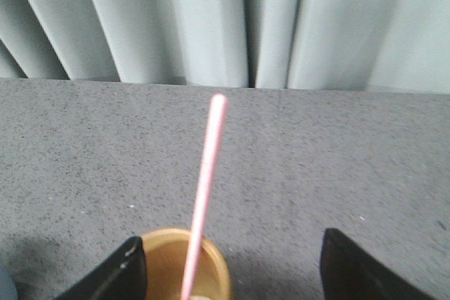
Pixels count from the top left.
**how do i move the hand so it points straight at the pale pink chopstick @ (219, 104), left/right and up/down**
Left: 0.4 inches; up: 1.2 inches

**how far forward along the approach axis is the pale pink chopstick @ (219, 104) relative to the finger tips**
Approx. 3.8 inches

